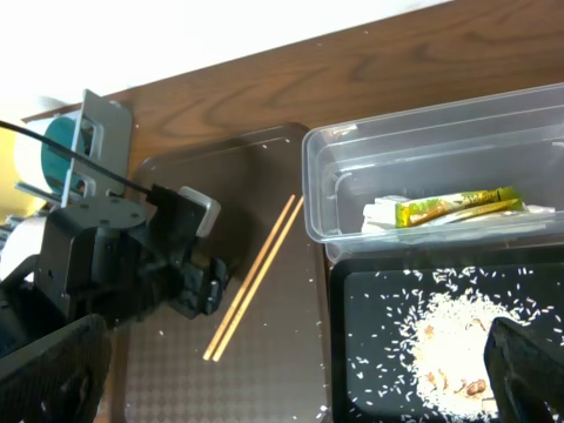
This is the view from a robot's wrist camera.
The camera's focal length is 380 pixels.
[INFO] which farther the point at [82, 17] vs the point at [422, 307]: the point at [82, 17]
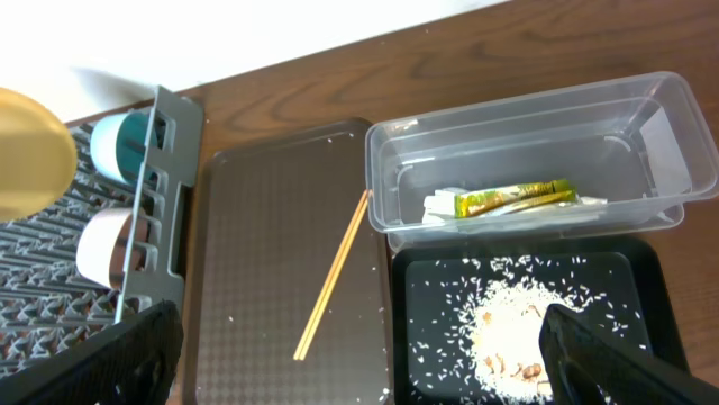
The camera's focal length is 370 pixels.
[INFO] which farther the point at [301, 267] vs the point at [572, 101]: the point at [301, 267]
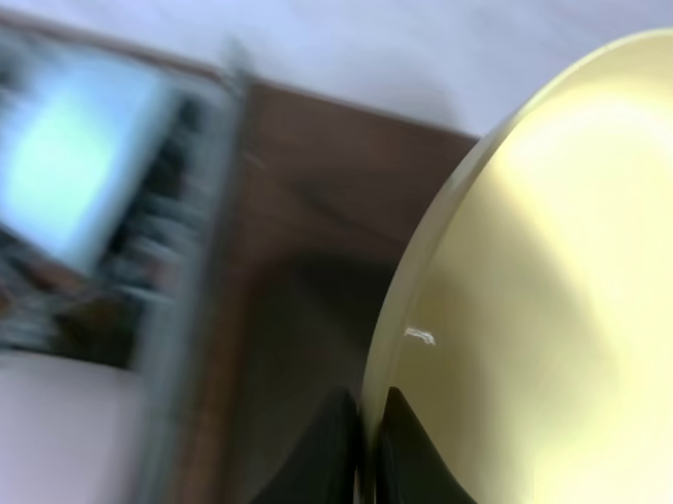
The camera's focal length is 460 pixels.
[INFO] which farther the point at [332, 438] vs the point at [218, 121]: the point at [218, 121]
